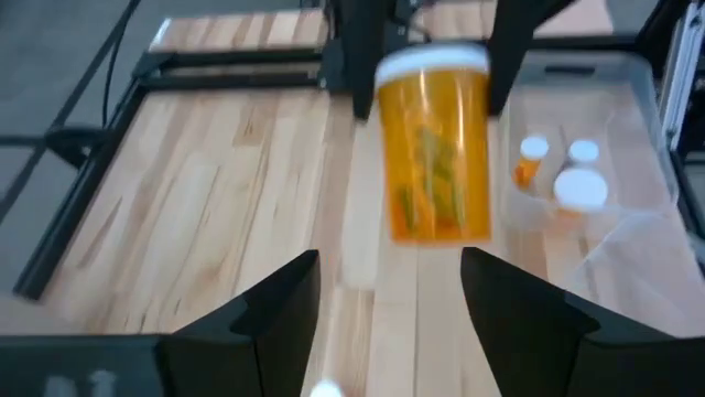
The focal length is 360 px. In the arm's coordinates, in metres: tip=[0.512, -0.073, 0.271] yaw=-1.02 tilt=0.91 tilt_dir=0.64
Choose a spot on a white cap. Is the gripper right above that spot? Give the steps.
White cap: at (581, 189)
Going straight down, the gripper lands at: (400, 372)
Error right in the image ≈ 0.178 m
Error up in the image ≈ 0.144 m
Image right, in the arm's axes = (cos(yaw), sin(yaw)) = (cos(-1.02), sin(-1.02)) = (0.523, -0.852)
Image up, in the arm's axes = (-sin(yaw), cos(yaw)) = (0.852, 0.523)
Move = error right × image right + error up × image up = 0.178 × (0.523, -0.852) + 0.144 × (0.852, 0.523) = (0.216, -0.076) m
Goal = tip + move = (0.512, -0.073) + (0.216, -0.076) = (0.728, -0.149) m
Length of the move = √(0.216² + (-0.076)²) = 0.229 m
Lined up (within 0.02 m)? 0.229 ≥ 0.02, so no
